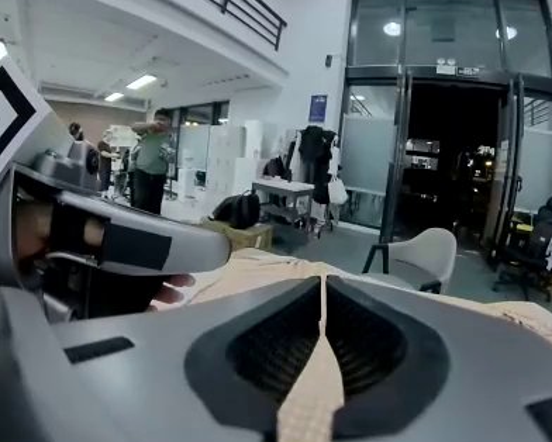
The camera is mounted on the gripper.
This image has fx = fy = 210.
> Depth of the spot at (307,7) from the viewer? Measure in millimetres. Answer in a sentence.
Along the camera's viewing axis, the spot at (307,7) is 2526 millimetres out.
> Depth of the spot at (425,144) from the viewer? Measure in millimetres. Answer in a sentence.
Along the camera's viewing axis, the spot at (425,144) is 2389 millimetres out.
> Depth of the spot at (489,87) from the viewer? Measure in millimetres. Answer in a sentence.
Along the camera's viewing axis, the spot at (489,87) is 1554 millimetres out.
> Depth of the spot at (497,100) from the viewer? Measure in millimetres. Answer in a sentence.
Along the camera's viewing axis, the spot at (497,100) is 1586 millimetres out.
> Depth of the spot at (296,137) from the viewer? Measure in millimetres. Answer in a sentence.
Along the camera's viewing axis, the spot at (296,137) is 2909 millimetres out.
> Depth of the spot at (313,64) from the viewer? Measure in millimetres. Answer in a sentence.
Along the camera's viewing axis, the spot at (313,64) is 2742 millimetres out.
